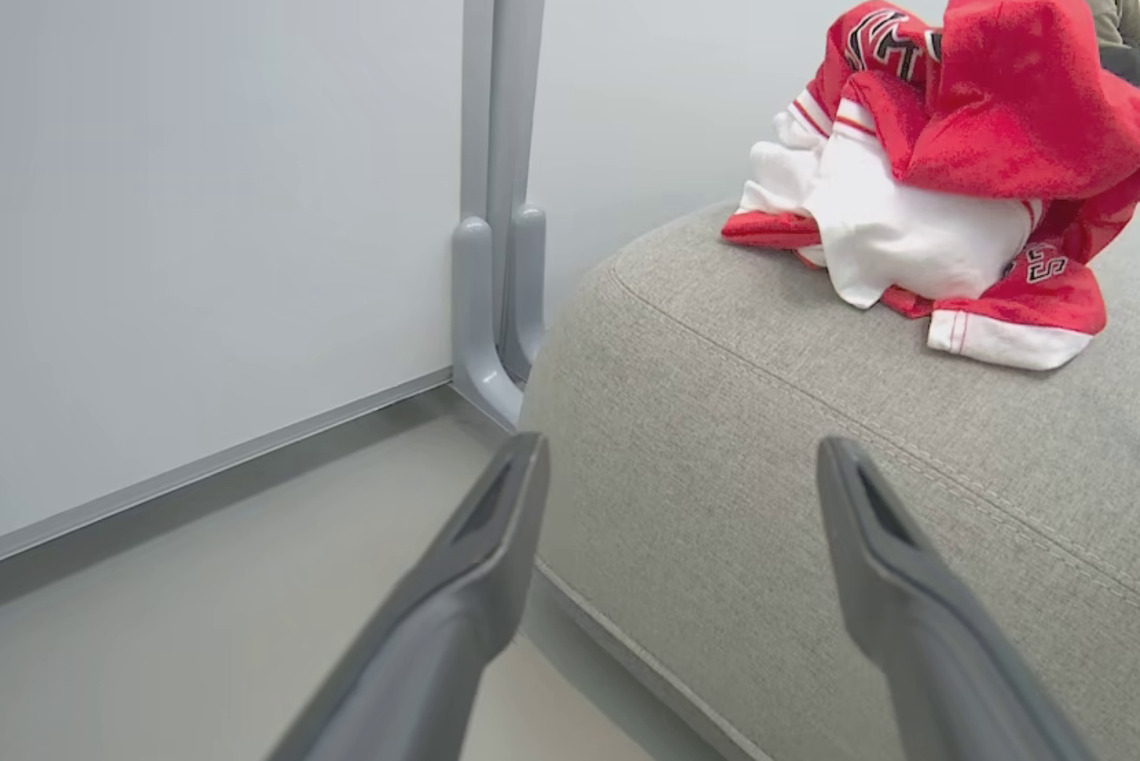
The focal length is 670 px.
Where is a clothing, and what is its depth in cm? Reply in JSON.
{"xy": [964, 161], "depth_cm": 32.1}
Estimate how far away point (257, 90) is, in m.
0.44
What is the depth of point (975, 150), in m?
0.32
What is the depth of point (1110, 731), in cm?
27.7
